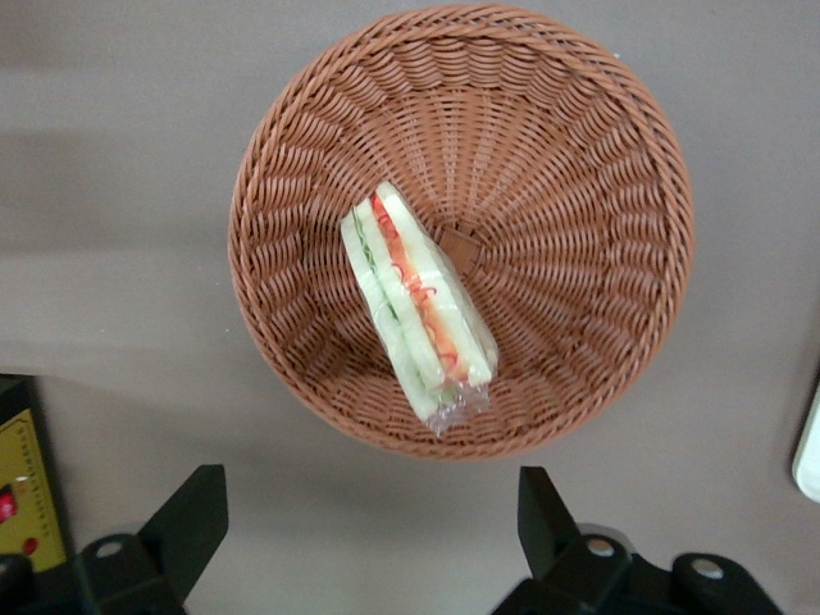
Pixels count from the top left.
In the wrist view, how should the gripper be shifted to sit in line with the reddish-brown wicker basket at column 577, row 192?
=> Right by 0.124 m, up by 0.104 m
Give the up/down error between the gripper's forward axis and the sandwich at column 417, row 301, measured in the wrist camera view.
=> Up by 0.039 m
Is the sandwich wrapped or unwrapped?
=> Wrapped in clear plastic
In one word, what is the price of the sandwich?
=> Unknown
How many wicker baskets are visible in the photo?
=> One basket
